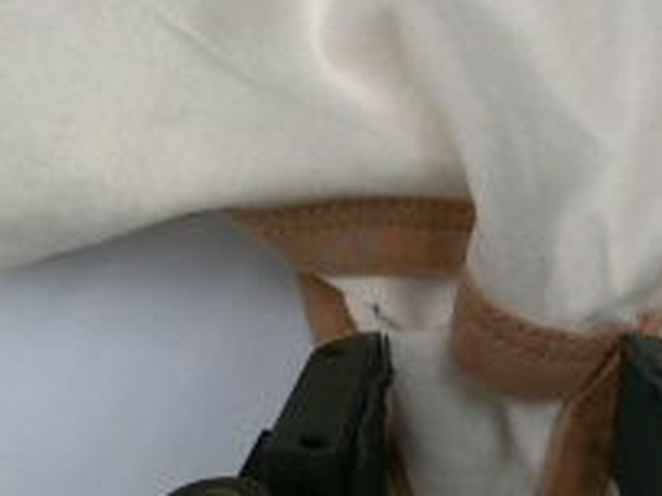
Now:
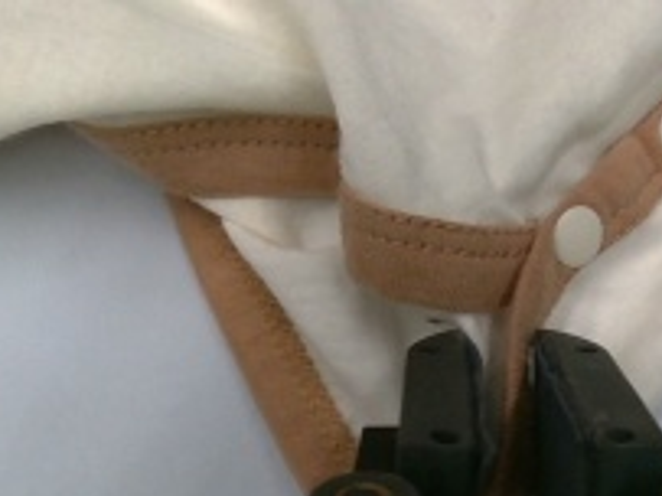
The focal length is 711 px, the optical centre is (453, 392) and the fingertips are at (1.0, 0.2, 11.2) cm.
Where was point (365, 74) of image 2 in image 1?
[505, 177]
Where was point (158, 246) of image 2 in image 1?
[285, 317]
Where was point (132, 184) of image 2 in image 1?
[268, 262]
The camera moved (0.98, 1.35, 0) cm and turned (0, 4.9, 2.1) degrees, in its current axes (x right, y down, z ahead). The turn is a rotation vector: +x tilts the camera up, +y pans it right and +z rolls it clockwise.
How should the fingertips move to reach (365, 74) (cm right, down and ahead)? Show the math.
Match in image 1: (505, 177)
Lens distortion: small
Without the rotation = (505, 177) rotated by (0, -4.9, -2.1) degrees = (436, 177)
Shift in y = 177 - 74 = 103 px
Pixels from centre = 177 - 392 = -215 px
Depth = (focal length × move down - pixels from centre × move ahead) / shift = (711 × 1.35 - (-215) × 0) / 103 = (959.85 - 0) / 103 = 959.85 / 103 = 9.3 cm
Right of the camera = (x - centre x) × depth / focal length = (365 - 453) × 9.3 / 711 = -1.2 cm
Down from the camera = (y - centre y) × depth / focal length = (74 - 392) × 9.3 / 711 = -4.2 cm
From the fingertips = (right, down, depth) - fingertips = (-1.2, -4.2, 9.3) - (1.0, 0.2, 11.2) = (-2.2, -4.4, -1.9) cm
Between the fingers? no
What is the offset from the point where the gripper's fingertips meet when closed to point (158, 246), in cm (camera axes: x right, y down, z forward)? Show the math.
Match in image 1: (285, 317)
Lens distortion: small
Without the rotation = (285, 317) rotated by (0, -4.9, -2.1) degrees = (217, 323)
Shift in y = 323 - 246 = 77 px
Pixels from centre = 323 - 392 = -69 px
Depth = (focal length × move down - pixels from centre × move ahead) / shift = (711 × 1.35 - (-69) × 0) / 77 = (959.85 - 0) / 77 = 959.85 / 77 = 12.5 cm
Right of the camera = (x - centre x) × depth / focal length = (158 - 453) × 12.5 / 711 = -5.2 cm
Down from the camera = (y - centre y) × depth / focal length = (246 - 392) × 12.5 / 711 = -2.6 cm
From the fingertips = (right, down, depth) - fingertips = (-5.2, -2.6, 12.5) - (1.0, 0.2, 11.2) = (-6.2, -2.8, 1.3) cm
Between the fingers? no
